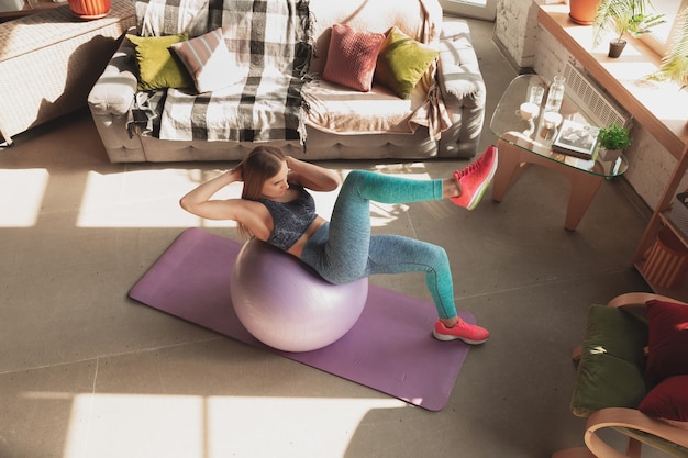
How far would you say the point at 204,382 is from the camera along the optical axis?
8.70 feet

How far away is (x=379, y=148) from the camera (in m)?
3.75

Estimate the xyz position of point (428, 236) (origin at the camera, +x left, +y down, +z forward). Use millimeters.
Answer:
(-476, 44, 3336)

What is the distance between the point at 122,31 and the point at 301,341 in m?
2.78

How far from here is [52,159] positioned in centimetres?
385

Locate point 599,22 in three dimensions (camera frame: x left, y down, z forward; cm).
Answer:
(-149, -121, 344)

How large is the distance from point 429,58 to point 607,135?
1207mm

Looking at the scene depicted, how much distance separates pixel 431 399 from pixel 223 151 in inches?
80.2

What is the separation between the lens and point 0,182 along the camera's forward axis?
3.66 m

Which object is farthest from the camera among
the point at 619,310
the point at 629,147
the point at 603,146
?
the point at 629,147

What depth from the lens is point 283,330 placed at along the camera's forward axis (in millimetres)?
2463

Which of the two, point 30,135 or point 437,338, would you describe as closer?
point 437,338

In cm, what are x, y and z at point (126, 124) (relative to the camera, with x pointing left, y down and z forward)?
(130, -63, 353)

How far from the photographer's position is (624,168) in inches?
113

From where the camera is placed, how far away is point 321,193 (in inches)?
143

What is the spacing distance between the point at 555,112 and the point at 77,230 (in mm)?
2757

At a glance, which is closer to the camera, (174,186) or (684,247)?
(684,247)

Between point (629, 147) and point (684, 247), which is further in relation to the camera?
point (629, 147)

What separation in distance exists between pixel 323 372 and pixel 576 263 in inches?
59.8

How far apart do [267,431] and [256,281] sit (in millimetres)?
650

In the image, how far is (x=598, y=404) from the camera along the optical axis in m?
2.09

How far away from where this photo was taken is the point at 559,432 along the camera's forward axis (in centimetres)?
248

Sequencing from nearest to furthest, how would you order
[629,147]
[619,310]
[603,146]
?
[619,310] < [603,146] < [629,147]
